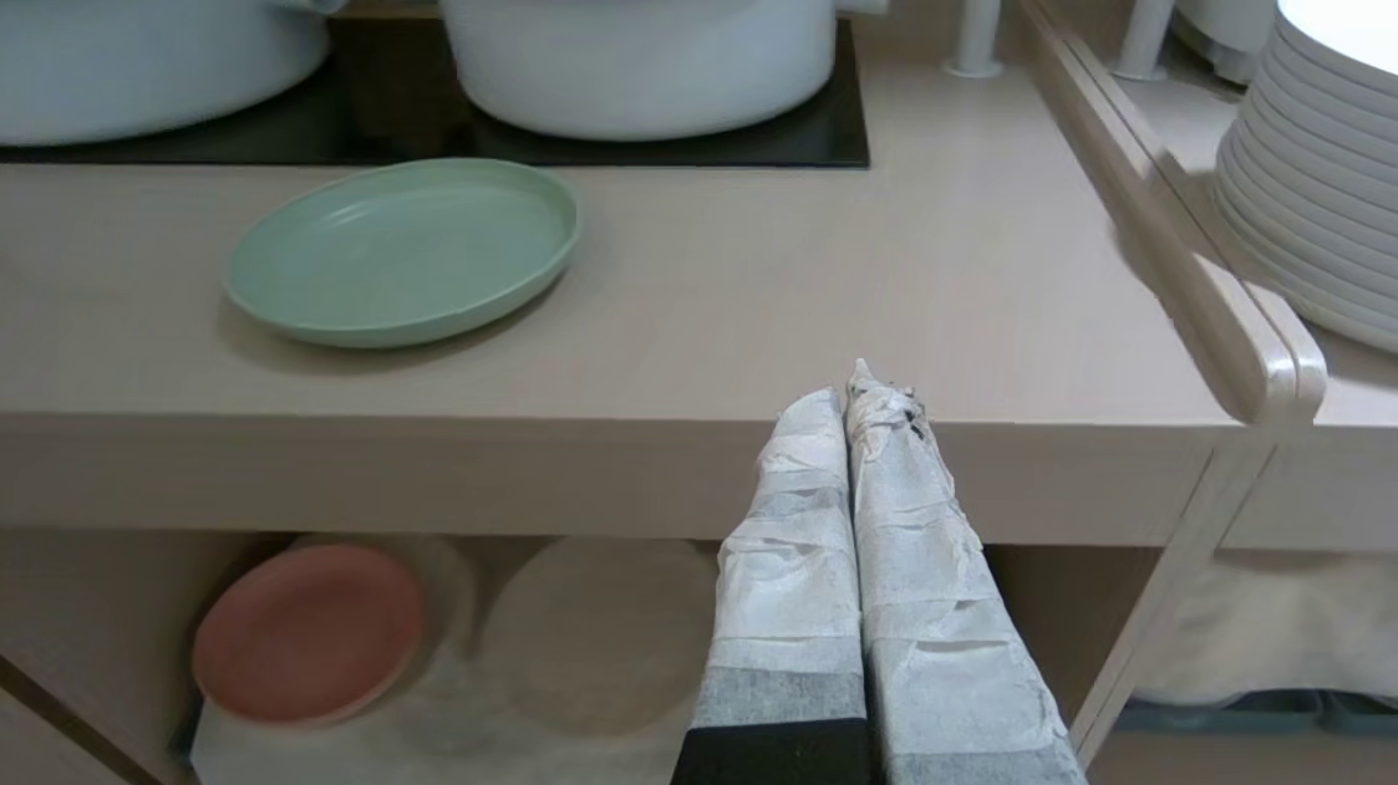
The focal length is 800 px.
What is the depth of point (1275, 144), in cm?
41.0
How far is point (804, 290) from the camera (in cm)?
44.5
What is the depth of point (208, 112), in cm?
60.6
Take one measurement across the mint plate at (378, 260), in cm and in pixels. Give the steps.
Physical span ≈ 19.1 cm
Edge pixels: (224, 290), (579, 221)
Span in pixels = √((579 - 224)² + (290 - 221)²) = 362 px
